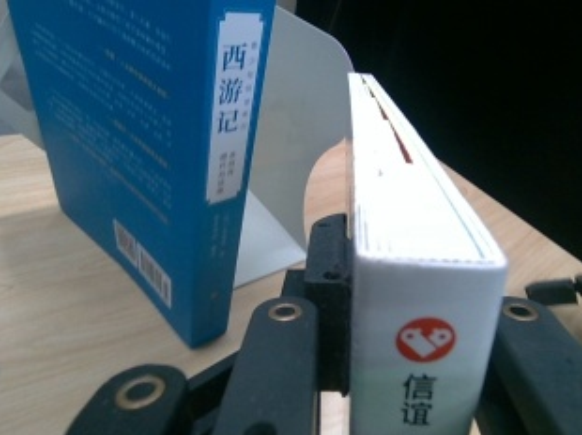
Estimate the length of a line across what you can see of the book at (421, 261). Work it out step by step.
Actual size ~ 2.0 cm
Edge pixels: (355, 261), (505, 261)
Size in the image = 505 - 355 = 150 px
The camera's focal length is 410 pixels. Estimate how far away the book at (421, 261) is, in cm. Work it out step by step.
Depth = focal length * actual size / size in the image = 410 * 2.0 / 150 = 5.5 cm
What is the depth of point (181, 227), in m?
0.206
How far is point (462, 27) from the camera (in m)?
1.233
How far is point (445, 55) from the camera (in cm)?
130.1
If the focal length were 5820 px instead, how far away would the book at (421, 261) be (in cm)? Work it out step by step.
Depth = focal length * actual size / size in the image = 5820 * 2.0 / 150 = 77.6 cm
